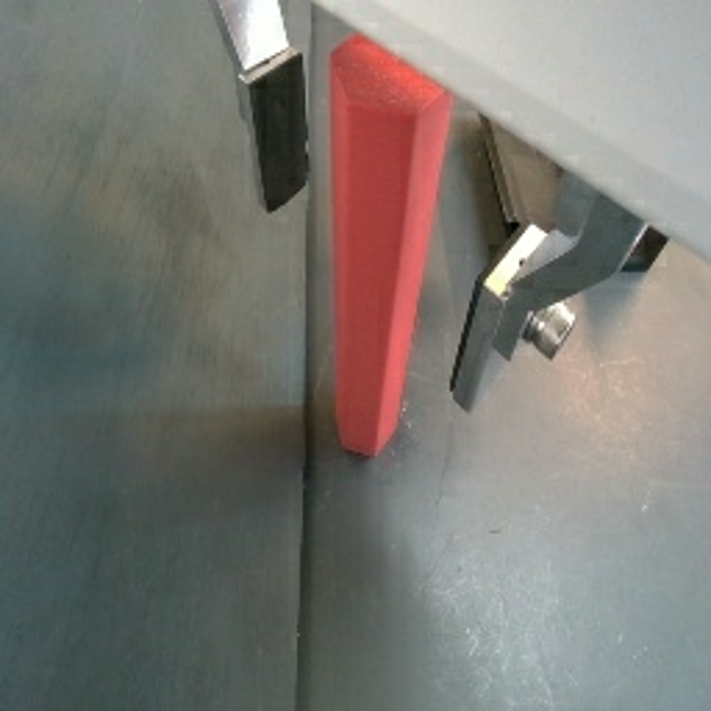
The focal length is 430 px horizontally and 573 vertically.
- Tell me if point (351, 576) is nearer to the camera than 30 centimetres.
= yes
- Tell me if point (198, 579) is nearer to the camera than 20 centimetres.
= yes
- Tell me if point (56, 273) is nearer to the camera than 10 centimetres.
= no
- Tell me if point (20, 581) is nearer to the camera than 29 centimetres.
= yes
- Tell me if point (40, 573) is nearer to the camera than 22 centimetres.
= yes
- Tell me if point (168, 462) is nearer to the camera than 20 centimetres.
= yes
